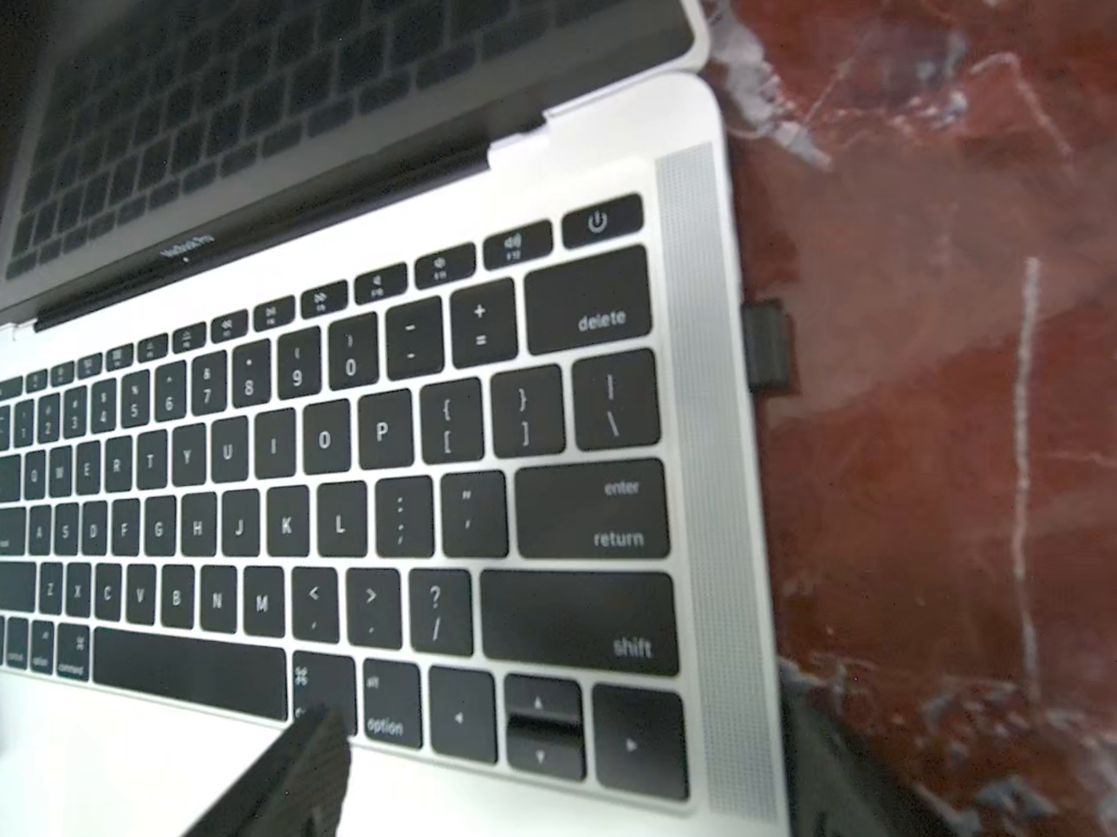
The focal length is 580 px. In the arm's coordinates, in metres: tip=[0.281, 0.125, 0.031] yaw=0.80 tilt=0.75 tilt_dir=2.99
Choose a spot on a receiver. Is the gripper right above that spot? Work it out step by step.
Receiver: at (768, 346)
Spot straight below the gripper: (599, 709)
Offset right in the picture ≈ 0.032 m
Offset up in the picture ≈ 0.059 m
Picture right, in the arm's axes = (cos(yaw), sin(yaw)) = (cos(0.80), sin(0.80)) = (0.697, 0.717)
Picture up, in the arm's axes = (-sin(yaw), cos(yaw)) = (-0.717, 0.697)
Move = offset right × picture right + offset up × picture up = 0.032 × (0.697, 0.717) + 0.059 × (-0.717, 0.697) = (-0.020, 0.064) m
Target = tip + move = (0.281, 0.125) + (-0.020, 0.064) = (0.261, 0.189) m
Length of the move = √((-0.020)² + 0.064²) = 0.067 m
Lined up (within 0.02 m)? 0.067 ≥ 0.02, so no
